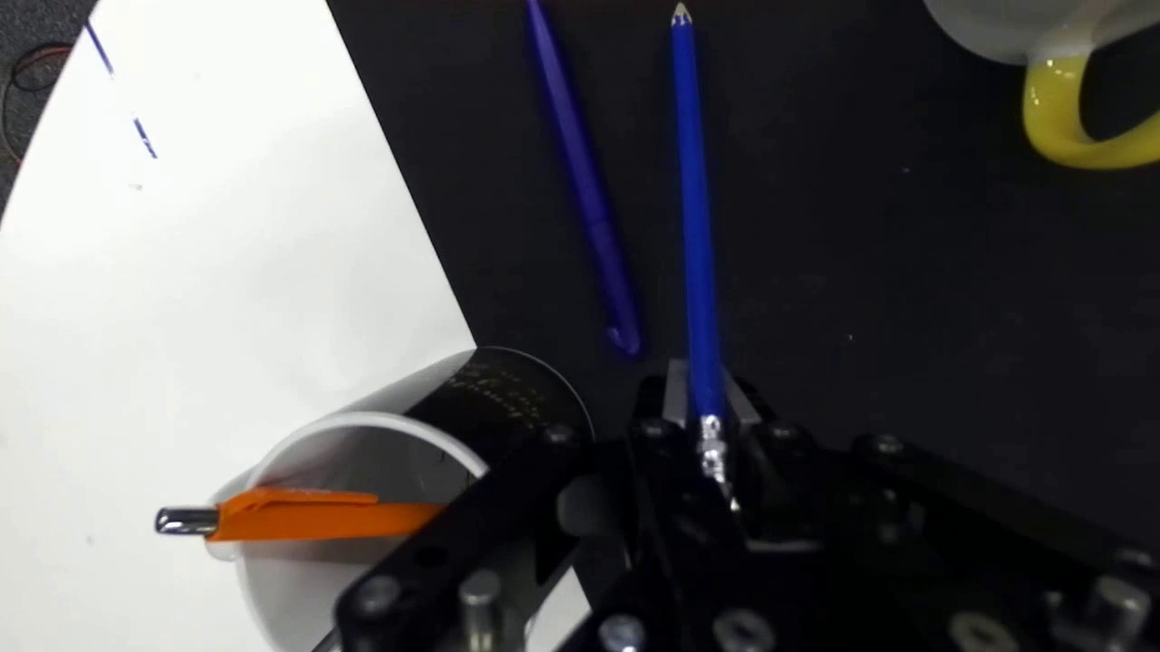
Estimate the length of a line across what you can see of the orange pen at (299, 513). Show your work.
Actual size: about 1.4 cm
Endpoints: (299, 489), (299, 539)
Size in the image = 539 - 489 = 50 px
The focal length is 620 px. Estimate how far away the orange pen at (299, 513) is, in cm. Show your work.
Depth = focal length * actual size / size in the image = 620 * 1.4 / 50 = 17.4 cm
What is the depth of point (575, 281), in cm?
24.7
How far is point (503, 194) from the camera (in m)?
0.247
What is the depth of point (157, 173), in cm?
27.5
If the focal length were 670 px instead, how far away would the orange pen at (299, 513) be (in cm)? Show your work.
Depth = focal length * actual size / size in the image = 670 * 1.4 / 50 = 18.8 cm
